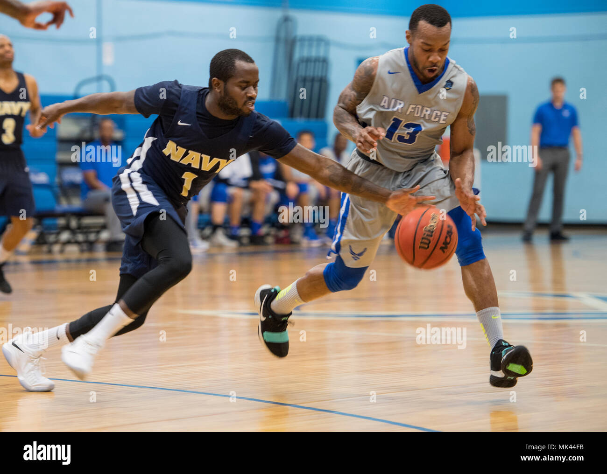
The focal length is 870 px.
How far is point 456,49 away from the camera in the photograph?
17.5 meters

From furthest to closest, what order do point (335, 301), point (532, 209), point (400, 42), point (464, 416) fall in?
point (400, 42), point (532, 209), point (335, 301), point (464, 416)

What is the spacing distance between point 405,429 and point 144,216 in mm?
1409

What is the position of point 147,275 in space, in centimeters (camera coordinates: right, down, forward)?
(-65, 16, 363)

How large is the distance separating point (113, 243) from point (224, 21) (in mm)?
6342

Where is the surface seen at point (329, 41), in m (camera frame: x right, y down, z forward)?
(0.51, -3.81, 17.00)

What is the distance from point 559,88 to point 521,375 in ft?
32.4

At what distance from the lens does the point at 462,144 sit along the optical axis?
13.9 feet

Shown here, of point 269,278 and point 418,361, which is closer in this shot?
point 418,361

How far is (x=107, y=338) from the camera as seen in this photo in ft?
11.9

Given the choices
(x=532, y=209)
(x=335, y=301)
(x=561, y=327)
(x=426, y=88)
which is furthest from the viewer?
(x=532, y=209)

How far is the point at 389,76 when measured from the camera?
4191 millimetres

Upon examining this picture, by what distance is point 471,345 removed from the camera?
5.13m

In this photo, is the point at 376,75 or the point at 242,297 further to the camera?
the point at 242,297

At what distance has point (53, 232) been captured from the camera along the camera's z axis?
459 inches

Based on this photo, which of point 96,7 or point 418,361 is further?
point 96,7

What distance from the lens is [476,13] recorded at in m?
17.0

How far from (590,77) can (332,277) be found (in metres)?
12.9

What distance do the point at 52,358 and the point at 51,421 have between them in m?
1.45

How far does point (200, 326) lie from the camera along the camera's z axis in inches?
231

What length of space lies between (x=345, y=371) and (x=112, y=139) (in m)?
7.99

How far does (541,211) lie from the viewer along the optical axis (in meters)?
16.6

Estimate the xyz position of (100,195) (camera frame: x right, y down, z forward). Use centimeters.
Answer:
(-255, -52, 1093)
